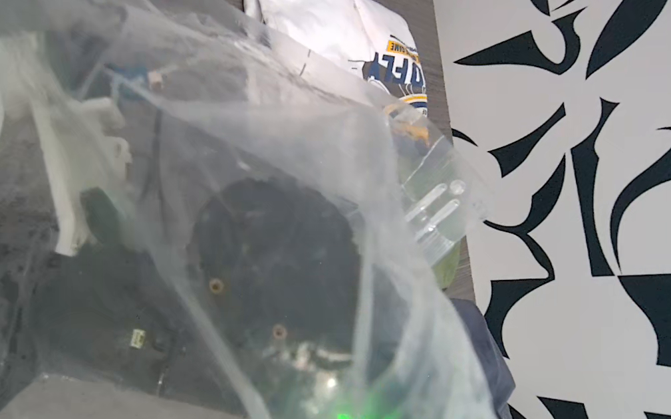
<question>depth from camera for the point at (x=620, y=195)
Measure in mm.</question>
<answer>Its depth is about 705 mm.</answer>
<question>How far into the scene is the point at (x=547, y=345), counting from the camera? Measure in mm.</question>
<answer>Maybe 757 mm.</answer>
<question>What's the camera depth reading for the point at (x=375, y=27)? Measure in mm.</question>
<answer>I'd estimate 566 mm.</answer>
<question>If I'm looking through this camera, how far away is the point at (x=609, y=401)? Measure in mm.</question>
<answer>712 mm.</answer>
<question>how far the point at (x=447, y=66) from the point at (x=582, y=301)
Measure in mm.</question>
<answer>Straight line: 404 mm.</answer>
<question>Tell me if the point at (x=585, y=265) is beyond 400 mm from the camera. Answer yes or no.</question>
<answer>Yes</answer>
